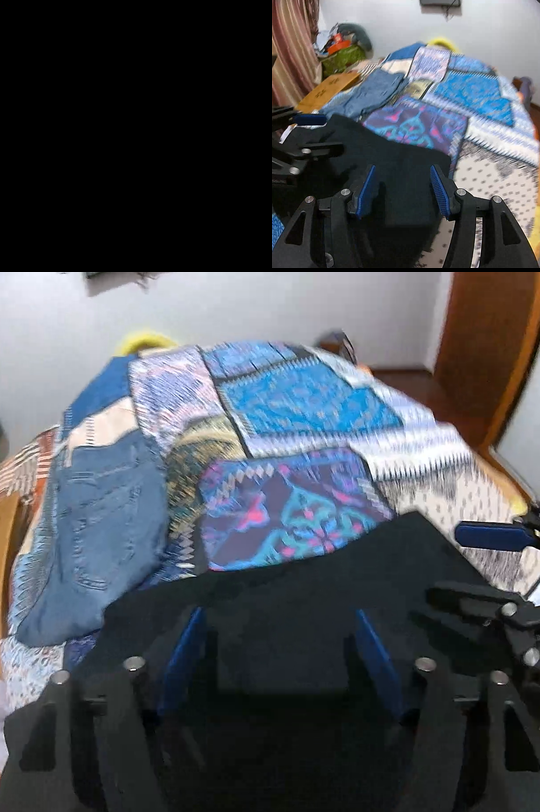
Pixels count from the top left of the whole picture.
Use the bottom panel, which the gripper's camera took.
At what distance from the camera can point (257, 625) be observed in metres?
0.152

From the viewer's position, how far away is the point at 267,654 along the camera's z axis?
14.2cm

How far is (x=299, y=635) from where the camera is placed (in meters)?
0.148

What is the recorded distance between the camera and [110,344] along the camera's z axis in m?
0.867

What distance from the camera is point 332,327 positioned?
4.099ft

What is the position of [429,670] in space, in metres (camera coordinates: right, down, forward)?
(0.047, 0.038, 0.064)

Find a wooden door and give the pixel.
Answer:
(496, 343)

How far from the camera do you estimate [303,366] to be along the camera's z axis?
1.555 ft

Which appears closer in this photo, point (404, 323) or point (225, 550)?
point (225, 550)

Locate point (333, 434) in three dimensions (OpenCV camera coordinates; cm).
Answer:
(9.0, -15.2, 35.7)

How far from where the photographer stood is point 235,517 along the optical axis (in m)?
0.231

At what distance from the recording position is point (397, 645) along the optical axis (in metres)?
0.081

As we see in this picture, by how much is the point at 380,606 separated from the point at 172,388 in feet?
1.735

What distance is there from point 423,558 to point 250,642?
13.4 cm

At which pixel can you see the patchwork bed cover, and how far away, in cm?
(313,410), 39.0 cm

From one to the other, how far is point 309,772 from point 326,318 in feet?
6.002

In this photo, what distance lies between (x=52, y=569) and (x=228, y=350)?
57.9cm

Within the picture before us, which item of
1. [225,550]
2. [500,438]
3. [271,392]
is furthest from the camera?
[500,438]

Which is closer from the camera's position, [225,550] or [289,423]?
[225,550]
